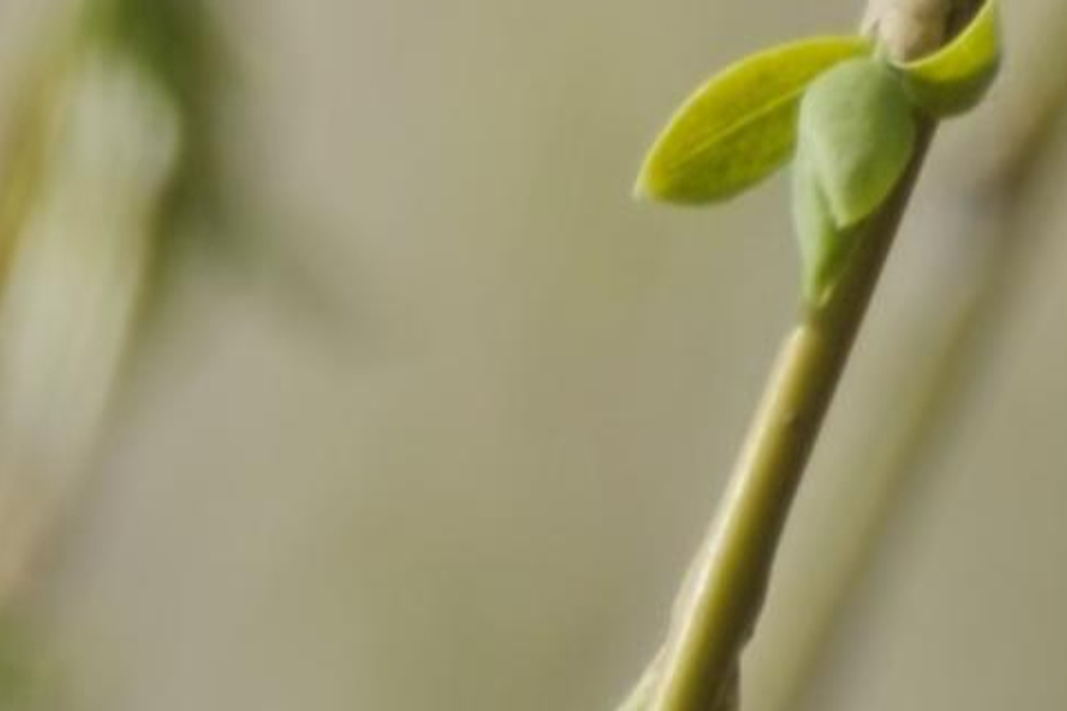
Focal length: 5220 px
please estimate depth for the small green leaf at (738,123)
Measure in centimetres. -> 19.3 cm
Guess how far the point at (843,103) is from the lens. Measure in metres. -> 0.182 m
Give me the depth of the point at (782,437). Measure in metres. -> 0.171 m
